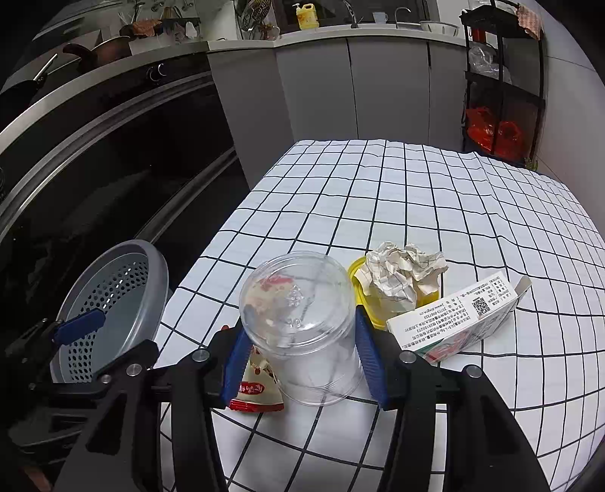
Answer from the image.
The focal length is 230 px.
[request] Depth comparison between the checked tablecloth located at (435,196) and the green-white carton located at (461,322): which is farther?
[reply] checked tablecloth
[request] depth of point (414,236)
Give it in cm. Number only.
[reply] 23.2
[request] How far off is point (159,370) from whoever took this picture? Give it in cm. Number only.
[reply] 6.9
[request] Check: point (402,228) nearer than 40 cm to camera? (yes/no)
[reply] Yes
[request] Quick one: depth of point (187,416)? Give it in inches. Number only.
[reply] 1.9
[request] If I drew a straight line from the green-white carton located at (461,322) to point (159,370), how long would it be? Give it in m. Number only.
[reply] 0.154
